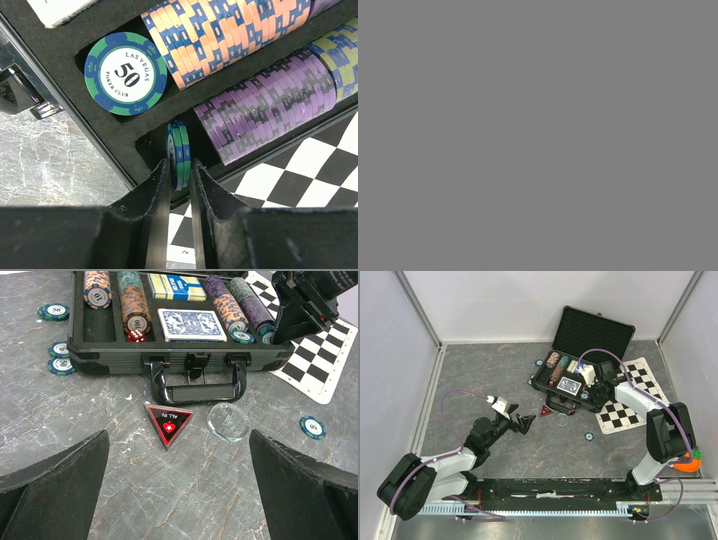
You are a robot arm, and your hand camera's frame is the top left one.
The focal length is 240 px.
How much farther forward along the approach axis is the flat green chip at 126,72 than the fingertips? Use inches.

0.6 inches.

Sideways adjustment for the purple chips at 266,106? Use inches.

1.7 inches right.

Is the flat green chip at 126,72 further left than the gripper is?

Yes.

